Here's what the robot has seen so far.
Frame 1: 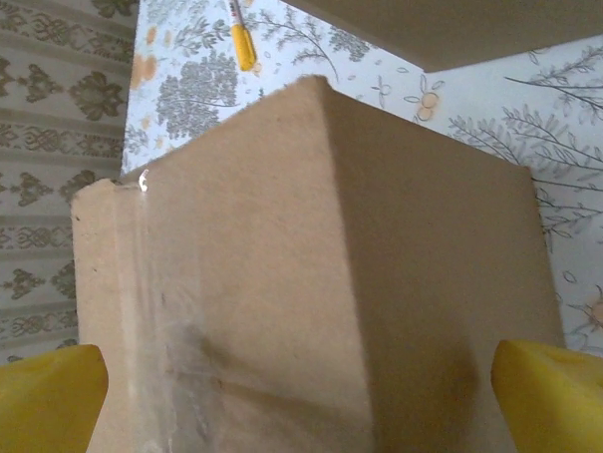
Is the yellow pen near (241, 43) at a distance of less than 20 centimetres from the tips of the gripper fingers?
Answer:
No.
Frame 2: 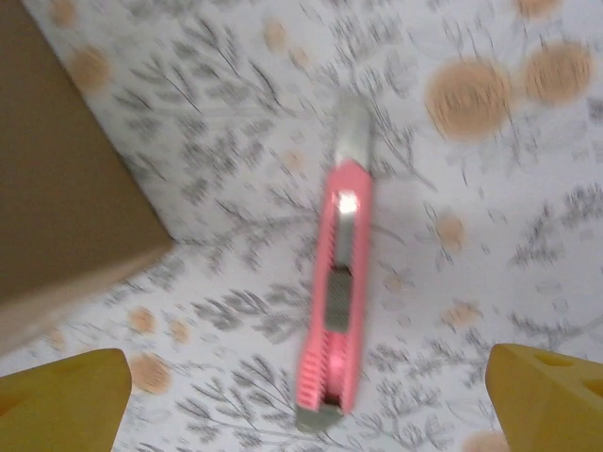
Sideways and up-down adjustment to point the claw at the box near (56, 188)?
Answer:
11.4 centimetres to the left; 1.6 centimetres up.
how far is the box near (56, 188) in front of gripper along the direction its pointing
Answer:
Roughly 9.1 centimetres.
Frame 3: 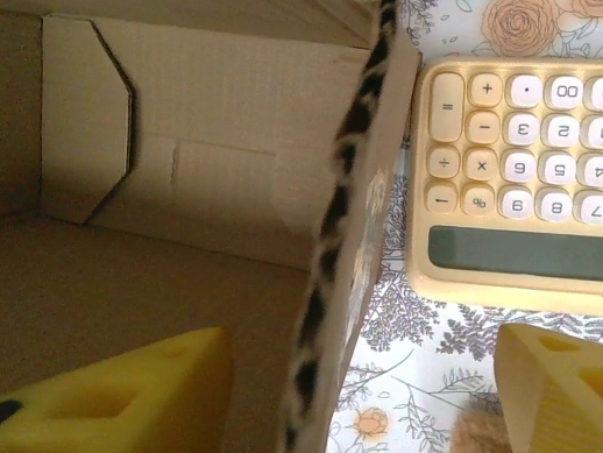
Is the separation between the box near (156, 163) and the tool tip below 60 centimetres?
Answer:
Yes.
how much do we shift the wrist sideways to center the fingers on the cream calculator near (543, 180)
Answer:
9.1 centimetres to the right.
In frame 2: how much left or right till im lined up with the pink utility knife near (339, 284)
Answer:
1.8 centimetres to the right.
